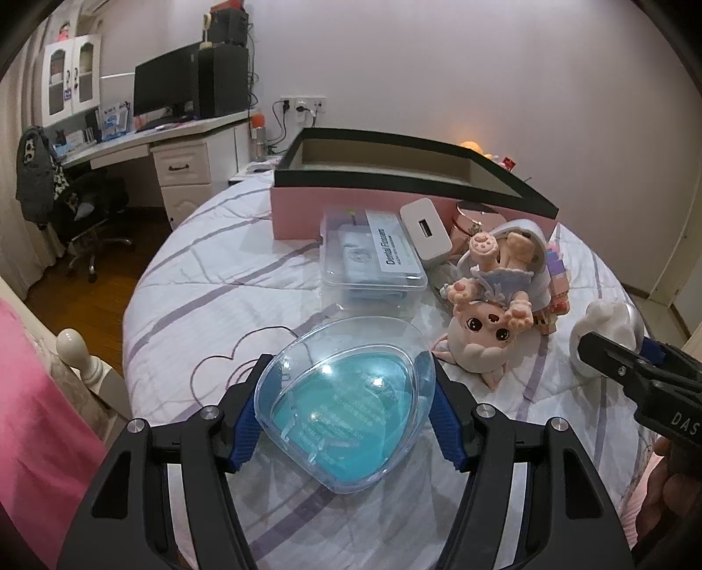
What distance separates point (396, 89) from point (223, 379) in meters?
1.432

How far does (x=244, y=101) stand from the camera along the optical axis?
1065 mm

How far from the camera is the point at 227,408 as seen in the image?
0.076 meters

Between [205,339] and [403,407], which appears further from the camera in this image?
[205,339]

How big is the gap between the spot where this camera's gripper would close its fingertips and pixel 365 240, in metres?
0.075

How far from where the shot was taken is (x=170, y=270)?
0.174m

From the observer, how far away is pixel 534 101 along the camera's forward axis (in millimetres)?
915

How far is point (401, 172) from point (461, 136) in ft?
3.712

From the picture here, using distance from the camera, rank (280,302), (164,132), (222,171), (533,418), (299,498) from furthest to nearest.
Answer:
(222,171), (164,132), (280,302), (533,418), (299,498)

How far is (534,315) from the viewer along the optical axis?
15.7 centimetres

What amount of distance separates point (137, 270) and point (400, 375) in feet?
5.383

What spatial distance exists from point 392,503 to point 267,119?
157.0 cm

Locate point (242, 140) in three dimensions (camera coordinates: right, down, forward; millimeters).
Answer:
(-499, -723, 1114)

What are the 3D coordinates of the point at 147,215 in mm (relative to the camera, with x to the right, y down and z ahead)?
(-1565, -586, 1675)

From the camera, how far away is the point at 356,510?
7.9 cm

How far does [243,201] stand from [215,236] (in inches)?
2.97

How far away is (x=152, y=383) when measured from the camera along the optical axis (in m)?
0.109

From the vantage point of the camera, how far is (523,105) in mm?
955

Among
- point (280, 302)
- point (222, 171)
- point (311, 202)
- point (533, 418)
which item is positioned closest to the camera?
point (533, 418)

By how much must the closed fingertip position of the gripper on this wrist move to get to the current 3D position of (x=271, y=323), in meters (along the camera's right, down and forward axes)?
(-0.041, -0.015, 0.017)

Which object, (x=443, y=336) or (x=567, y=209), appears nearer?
(x=443, y=336)

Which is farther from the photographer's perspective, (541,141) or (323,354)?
(541,141)

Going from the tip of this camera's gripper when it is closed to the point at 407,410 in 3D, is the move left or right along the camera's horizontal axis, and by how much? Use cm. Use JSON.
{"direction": "right", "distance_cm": 2.2}

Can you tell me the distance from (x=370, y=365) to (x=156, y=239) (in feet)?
6.103

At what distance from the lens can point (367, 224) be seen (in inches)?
7.16

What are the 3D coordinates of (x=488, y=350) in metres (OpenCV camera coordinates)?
(0.072, 0.031, 0.119)

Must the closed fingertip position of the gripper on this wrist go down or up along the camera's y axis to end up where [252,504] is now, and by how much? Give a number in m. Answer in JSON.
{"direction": "down", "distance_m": 0.050}
